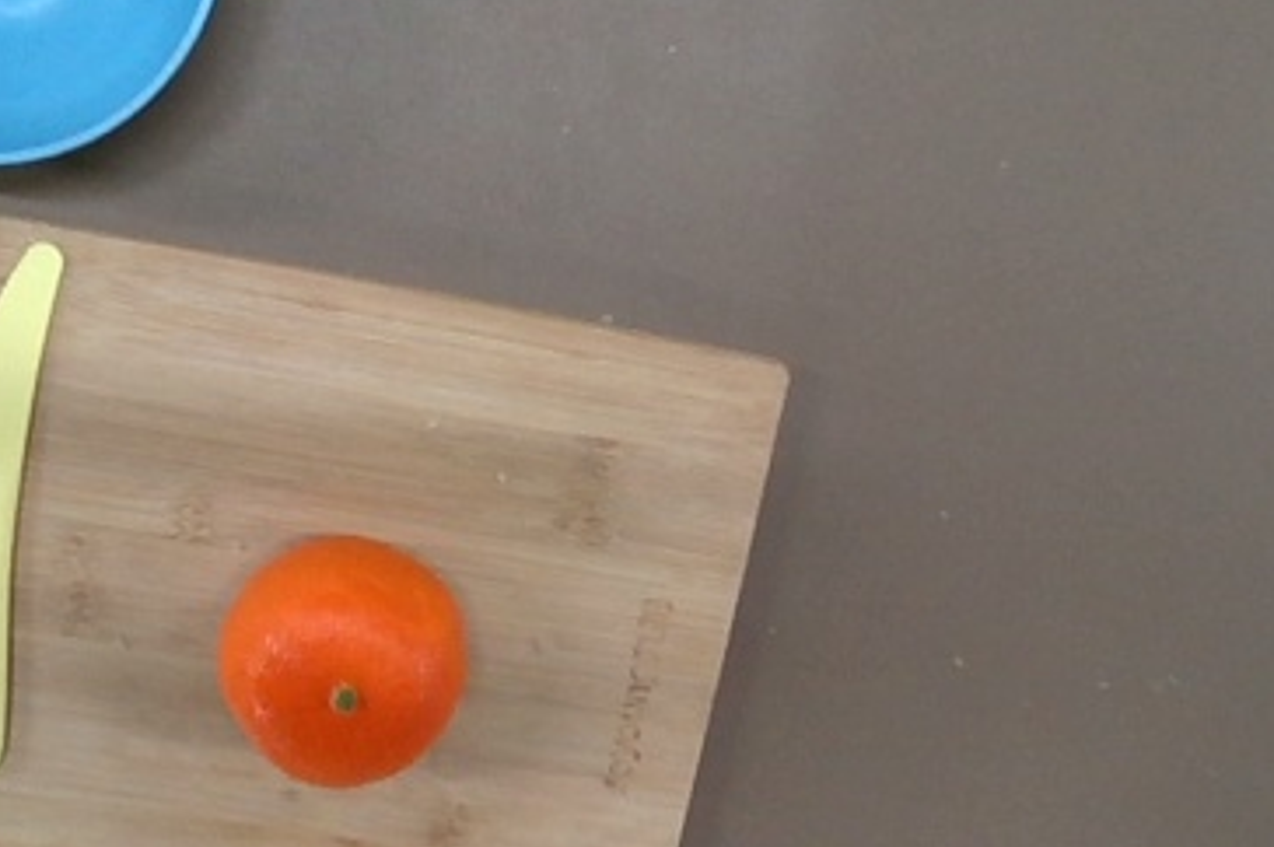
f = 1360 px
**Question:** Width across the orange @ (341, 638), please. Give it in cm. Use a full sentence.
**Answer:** To fit around the orange @ (341, 638), the fingers should spread 7.3 cm.

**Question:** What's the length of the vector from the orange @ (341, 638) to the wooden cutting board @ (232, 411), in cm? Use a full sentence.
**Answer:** The actual distance between the orange @ (341, 638) and the wooden cutting board @ (232, 411) is close to 8.6 cm.

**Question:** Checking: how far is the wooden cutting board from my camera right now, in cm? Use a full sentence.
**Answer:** The camera sees the wooden cutting board at a depth of 42.6 cm.

